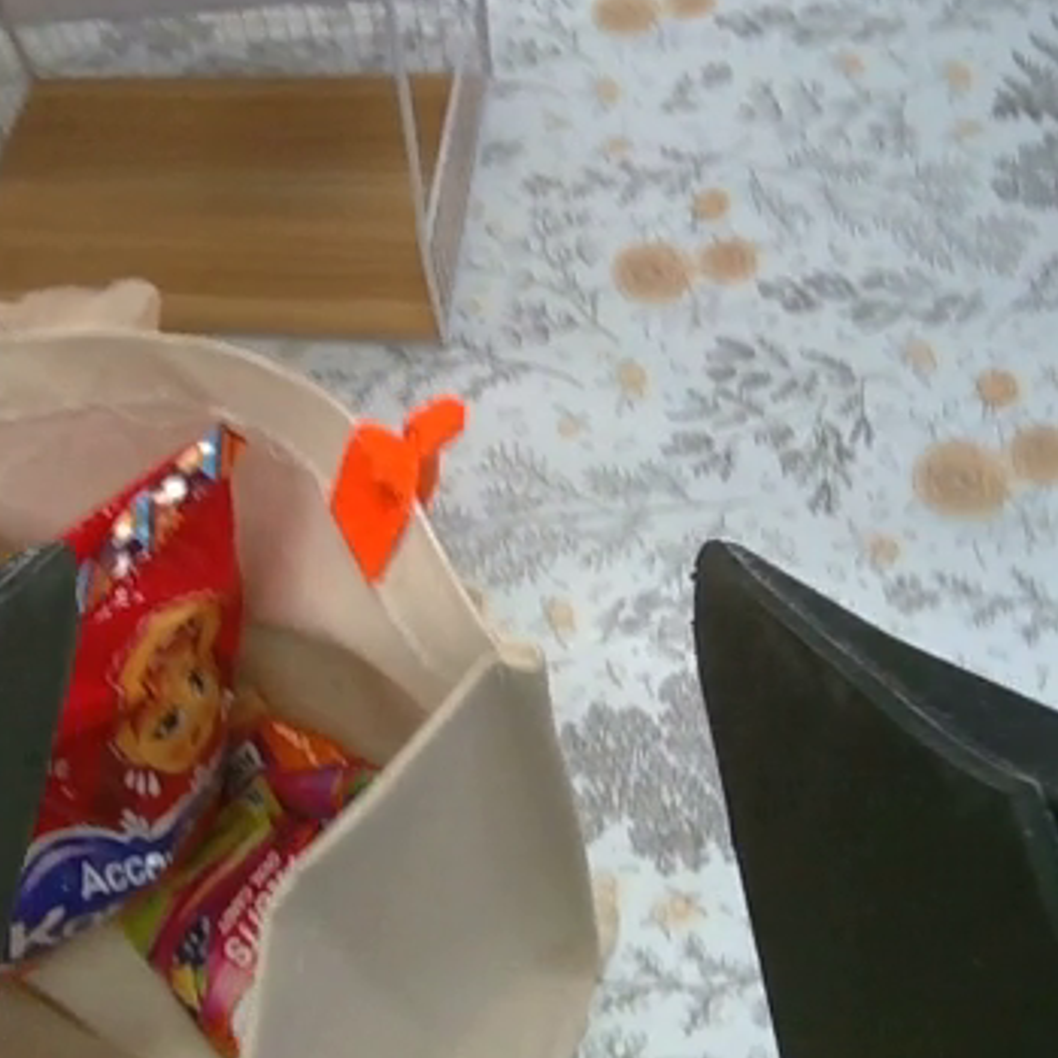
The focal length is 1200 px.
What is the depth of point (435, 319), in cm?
60.7
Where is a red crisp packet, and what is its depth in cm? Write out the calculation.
Location: (143, 716)
Edge pixels: (106, 915), (173, 459)
Apparent span = √((173 - 106)² + (915 - 459)²) = 461 px
Real span ≈ 14.8 cm
Depth = focal length · real span / apparent span = 1200 · 14.8 / 461 = 38.5 cm
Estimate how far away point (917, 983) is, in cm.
8.7
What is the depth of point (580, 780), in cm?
49.3
